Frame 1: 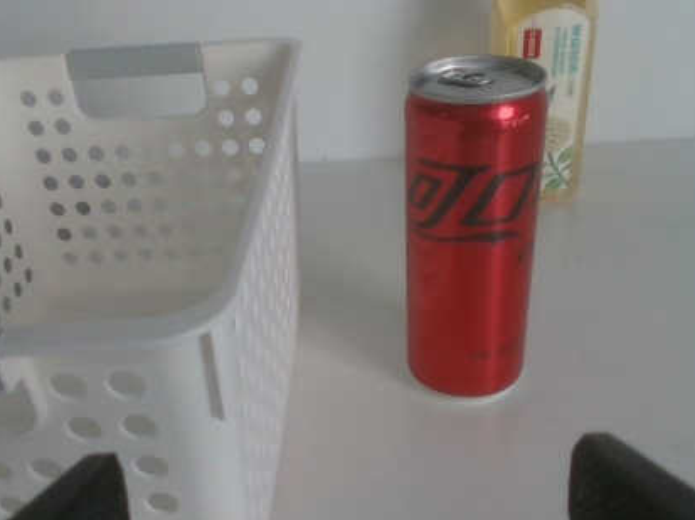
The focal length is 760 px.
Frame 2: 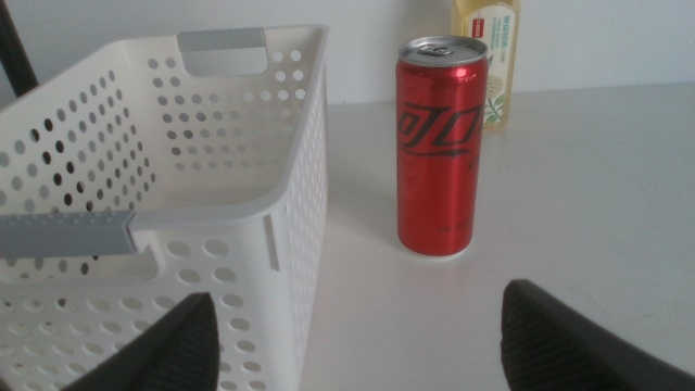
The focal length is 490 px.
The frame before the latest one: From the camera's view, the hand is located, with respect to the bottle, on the left.
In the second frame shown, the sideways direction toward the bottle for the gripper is right.
